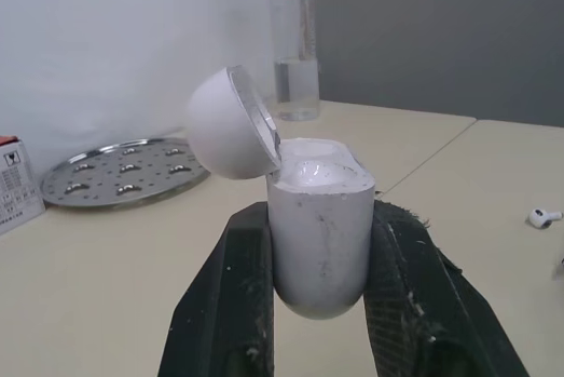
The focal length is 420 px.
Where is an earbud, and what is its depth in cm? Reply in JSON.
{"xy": [540, 218], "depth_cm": 34.1}
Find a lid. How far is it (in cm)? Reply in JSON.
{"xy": [233, 139], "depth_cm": 7.5}
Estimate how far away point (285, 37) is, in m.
0.66
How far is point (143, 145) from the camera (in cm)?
62.2
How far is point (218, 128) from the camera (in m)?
0.07
